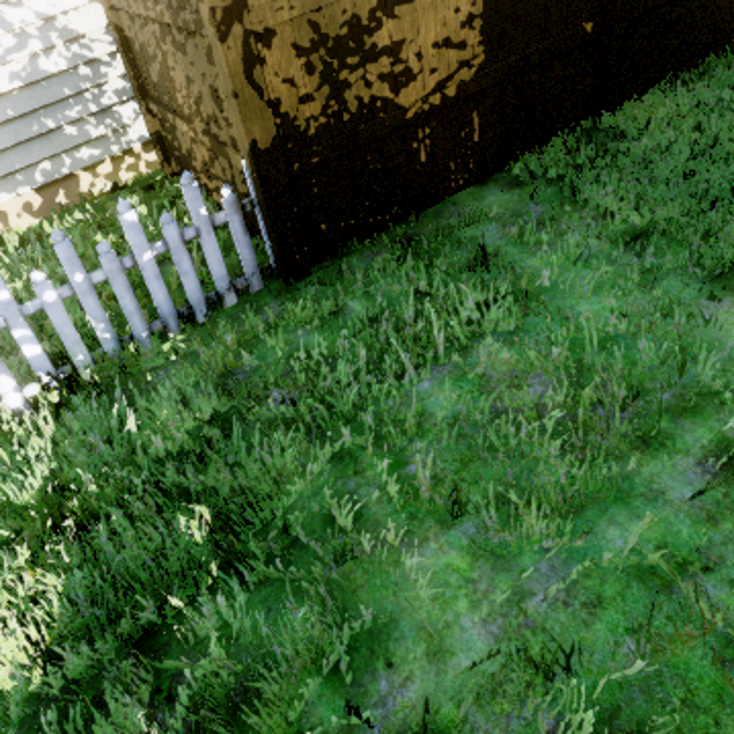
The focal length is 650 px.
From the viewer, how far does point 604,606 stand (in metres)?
2.98

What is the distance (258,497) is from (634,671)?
173 cm

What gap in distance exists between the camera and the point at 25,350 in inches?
160

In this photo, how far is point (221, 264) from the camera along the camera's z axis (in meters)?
4.60

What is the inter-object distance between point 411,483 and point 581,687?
1154 mm

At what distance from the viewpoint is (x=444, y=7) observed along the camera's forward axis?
14.7ft

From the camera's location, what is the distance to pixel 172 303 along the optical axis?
454 centimetres

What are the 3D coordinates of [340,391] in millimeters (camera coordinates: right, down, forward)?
(-188, 125, 4026)

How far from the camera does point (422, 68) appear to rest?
4641 mm

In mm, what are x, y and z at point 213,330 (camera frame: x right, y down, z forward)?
(-1121, -278, 4601)

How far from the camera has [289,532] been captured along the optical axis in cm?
339

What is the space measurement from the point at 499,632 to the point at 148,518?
181 cm

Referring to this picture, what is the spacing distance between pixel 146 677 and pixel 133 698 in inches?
5.1

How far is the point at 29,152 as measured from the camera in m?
6.00

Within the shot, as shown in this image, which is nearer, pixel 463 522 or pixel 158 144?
pixel 463 522

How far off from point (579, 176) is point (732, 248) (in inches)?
48.5

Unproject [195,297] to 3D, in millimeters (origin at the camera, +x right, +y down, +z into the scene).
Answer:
(-1268, -517, 4614)

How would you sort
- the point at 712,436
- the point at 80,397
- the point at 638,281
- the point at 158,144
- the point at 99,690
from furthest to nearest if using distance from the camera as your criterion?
1. the point at 158,144
2. the point at 638,281
3. the point at 80,397
4. the point at 712,436
5. the point at 99,690

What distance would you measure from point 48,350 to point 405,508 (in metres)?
2.96

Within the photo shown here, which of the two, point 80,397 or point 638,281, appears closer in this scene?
point 80,397

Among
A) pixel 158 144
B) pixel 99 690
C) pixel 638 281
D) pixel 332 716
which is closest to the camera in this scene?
pixel 332 716

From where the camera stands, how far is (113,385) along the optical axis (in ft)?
13.3

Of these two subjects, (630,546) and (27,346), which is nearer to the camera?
(630,546)
